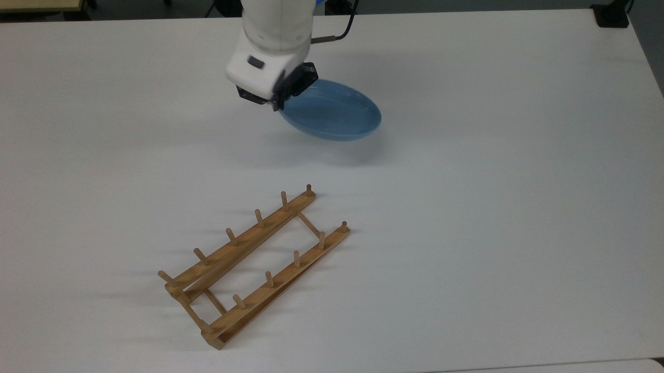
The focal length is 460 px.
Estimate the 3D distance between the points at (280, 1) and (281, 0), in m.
0.002
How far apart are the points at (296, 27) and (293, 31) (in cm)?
0.9
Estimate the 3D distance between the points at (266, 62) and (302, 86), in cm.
16.4
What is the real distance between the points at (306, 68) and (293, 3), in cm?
22.1
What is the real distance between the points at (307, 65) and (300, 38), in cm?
16.2
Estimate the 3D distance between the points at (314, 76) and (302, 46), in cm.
14.0
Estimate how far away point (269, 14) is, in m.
0.502
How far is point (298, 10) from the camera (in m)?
0.504
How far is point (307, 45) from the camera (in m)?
0.595
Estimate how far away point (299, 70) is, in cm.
65.2
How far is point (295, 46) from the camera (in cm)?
57.0
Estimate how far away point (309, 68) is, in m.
0.718
